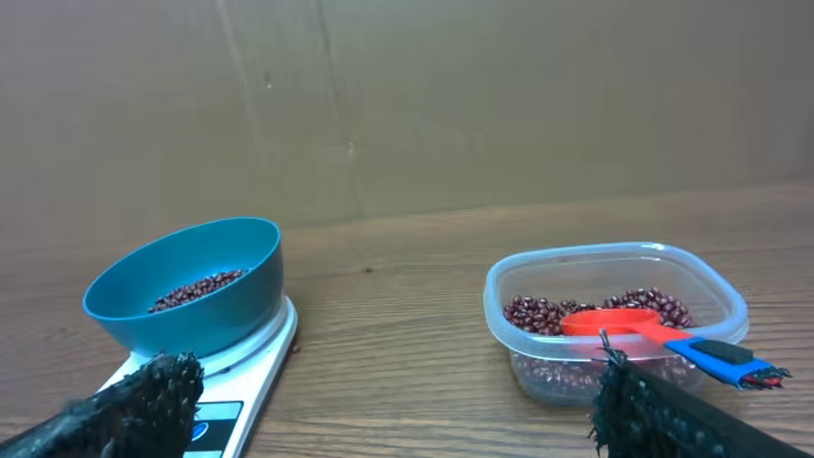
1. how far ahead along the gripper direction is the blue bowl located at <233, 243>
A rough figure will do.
0.33m
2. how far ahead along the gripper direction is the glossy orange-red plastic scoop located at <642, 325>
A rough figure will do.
0.13m
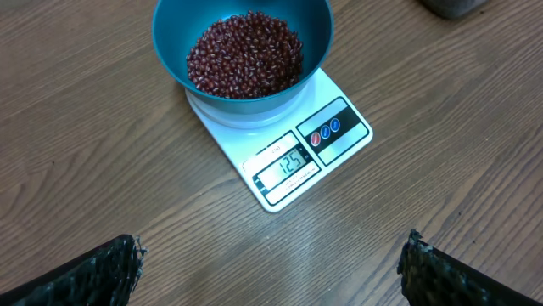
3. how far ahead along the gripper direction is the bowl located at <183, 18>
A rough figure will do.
0.25m
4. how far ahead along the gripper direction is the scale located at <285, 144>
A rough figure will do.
0.21m
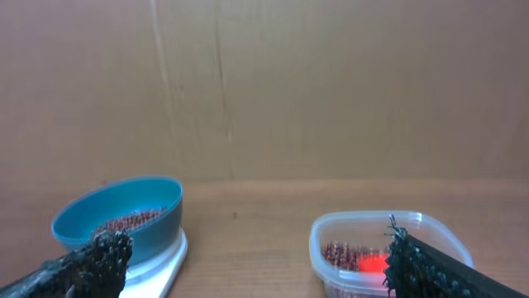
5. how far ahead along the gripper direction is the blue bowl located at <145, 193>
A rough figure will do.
0.31m
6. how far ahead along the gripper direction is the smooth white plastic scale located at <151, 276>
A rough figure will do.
0.17m
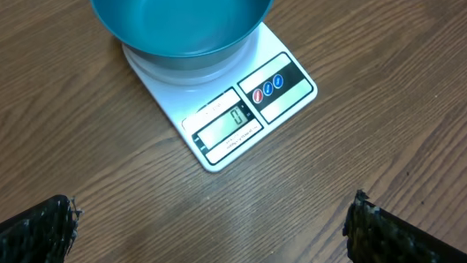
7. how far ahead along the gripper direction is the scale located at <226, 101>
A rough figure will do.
0.20m
